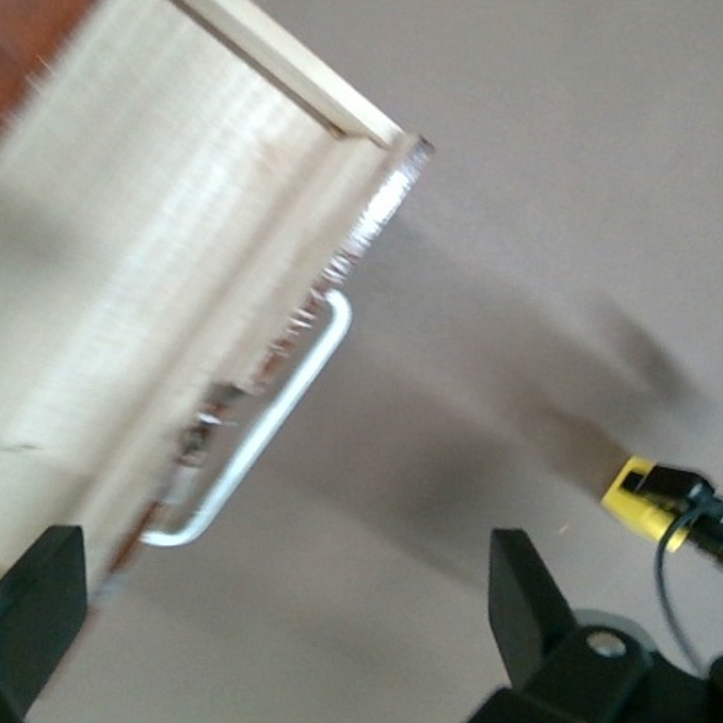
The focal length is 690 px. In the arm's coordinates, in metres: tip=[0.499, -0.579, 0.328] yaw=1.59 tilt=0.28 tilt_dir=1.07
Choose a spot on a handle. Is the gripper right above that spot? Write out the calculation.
Handle: pixel (311, 372)
Where the gripper would land: (216, 343)
Error right in the picture ≈ 0.078 m
Error up in the picture ≈ -0.066 m
Picture right, in the arm's axes = (cos(yaw), sin(yaw)) = (cos(1.59), sin(1.59)) = (-0.019, 1.000)
Picture up, in the arm's axes = (-sin(yaw), cos(yaw)) = (-1.000, -0.019)
Move = error right × picture right + error up × picture up = 0.078 × (-0.019, 1.000) + (-0.066) × (-1.000, -0.019) = (0.065, 0.079) m
New position = tip + move = (0.499, -0.579) + (0.065, 0.079) = (0.564, -0.500) m
Length of the move = √(0.065² + 0.079²) = 0.102 m
Lined up (within 0.02 m)? 0.102 ≥ 0.02, so no
